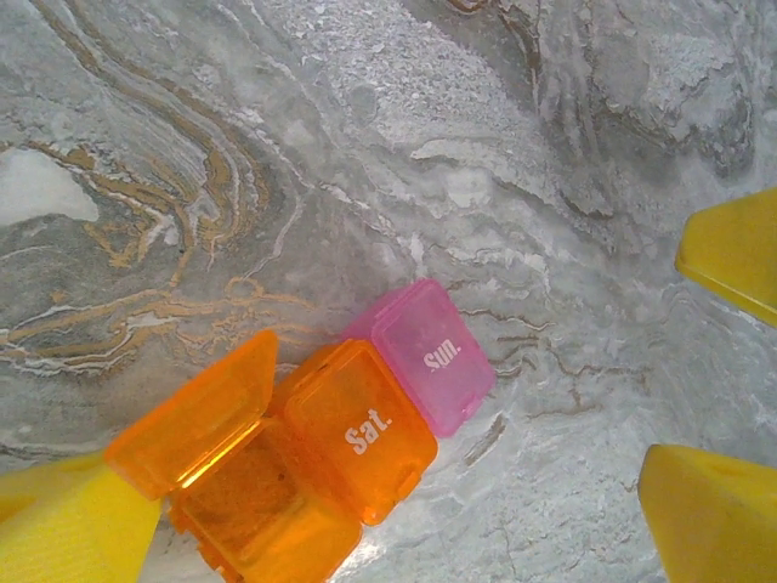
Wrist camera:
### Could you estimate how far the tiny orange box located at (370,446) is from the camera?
115mm

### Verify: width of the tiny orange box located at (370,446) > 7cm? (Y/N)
N

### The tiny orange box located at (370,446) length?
42mm

